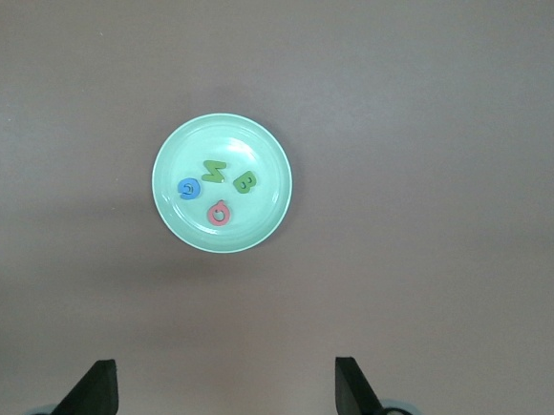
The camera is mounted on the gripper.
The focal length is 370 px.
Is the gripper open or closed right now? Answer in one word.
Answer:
Open
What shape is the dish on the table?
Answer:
The dish is round.
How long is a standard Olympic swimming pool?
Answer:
A standard Olympic swimming pool is 50 metres long.
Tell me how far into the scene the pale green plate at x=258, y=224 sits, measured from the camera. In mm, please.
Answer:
roughly 551mm
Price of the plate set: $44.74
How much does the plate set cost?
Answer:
It costs $44.74.
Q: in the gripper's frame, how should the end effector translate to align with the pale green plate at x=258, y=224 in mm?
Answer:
26mm to the right / 23mm up
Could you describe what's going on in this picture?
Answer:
A mint-green plate sits on a plain greyish-brown surface, holding four small colourful pieces that look like letters or numbers. Two of the pieces are green, one is blue and one is pinkish red. Two dark gripper fingers poke in at the bottom edge.
